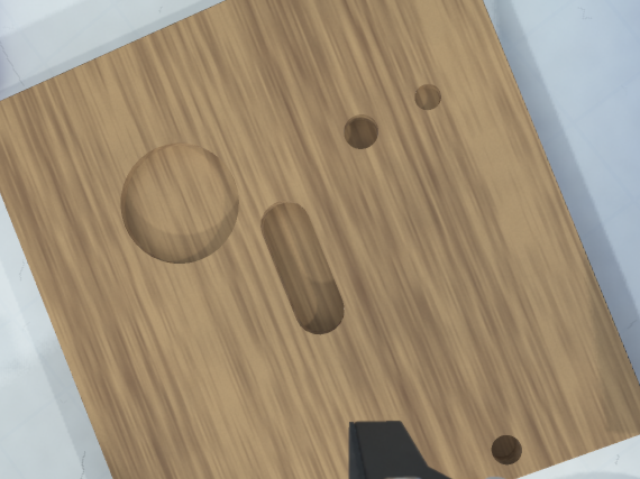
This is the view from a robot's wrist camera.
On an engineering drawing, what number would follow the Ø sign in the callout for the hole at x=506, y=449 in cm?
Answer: 1.1 centimeters
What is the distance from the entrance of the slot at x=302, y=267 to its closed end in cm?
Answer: 0.9 centimeters
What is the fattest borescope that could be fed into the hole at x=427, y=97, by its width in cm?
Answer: 0.9 centimeters
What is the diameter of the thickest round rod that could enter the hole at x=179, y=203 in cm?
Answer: 4.4 centimeters
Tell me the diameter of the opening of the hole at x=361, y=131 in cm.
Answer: 1.2 centimeters
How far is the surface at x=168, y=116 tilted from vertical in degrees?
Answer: 90°
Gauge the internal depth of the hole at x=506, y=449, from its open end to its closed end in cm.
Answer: 0.8 centimeters
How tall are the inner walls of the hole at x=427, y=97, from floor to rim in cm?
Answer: 0.4 centimeters
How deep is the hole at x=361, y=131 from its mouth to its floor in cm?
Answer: 0.8 centimeters
